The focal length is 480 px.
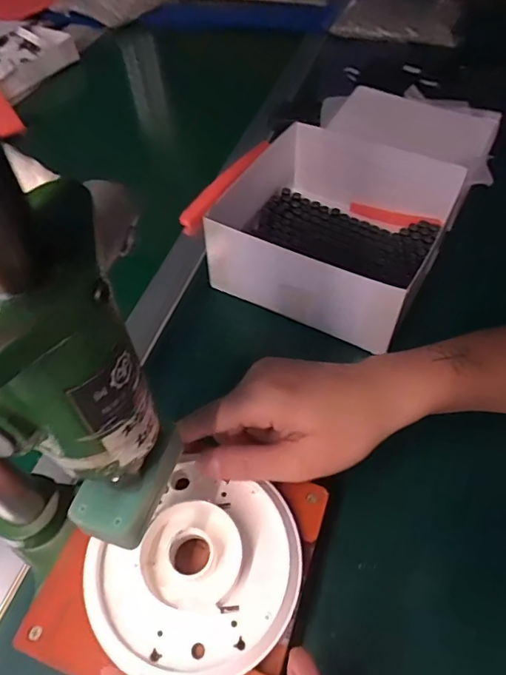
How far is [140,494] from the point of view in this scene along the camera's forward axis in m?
0.222

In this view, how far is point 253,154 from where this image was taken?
0.614 m

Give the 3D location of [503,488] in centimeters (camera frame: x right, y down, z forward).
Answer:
(19.5, 11.8, 37.2)

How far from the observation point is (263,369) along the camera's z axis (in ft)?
0.982

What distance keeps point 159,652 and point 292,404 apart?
0.155m

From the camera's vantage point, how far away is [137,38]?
1.187m

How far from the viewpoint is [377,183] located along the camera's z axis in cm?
55.4

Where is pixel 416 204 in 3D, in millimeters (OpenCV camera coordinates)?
(191, -155, 558)

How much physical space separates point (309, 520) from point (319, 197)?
0.422 meters

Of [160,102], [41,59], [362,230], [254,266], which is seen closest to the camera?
[254,266]

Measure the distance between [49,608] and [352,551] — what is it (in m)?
0.207

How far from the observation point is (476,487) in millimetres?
374

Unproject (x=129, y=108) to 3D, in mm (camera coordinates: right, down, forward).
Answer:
(-349, -648, 1353)

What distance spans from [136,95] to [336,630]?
138.8 cm

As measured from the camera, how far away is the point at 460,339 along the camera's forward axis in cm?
36.0

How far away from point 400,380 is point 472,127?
0.548m

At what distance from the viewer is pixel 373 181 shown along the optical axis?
21.76 inches

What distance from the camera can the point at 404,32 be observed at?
3.024ft

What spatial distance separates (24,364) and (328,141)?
49.1 centimetres

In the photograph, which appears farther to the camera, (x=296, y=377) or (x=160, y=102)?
(x=160, y=102)

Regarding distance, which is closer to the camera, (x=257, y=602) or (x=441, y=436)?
(x=257, y=602)

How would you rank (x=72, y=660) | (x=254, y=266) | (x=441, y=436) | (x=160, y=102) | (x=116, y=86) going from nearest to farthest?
1. (x=72, y=660)
2. (x=441, y=436)
3. (x=254, y=266)
4. (x=116, y=86)
5. (x=160, y=102)

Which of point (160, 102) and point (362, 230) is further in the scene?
point (160, 102)
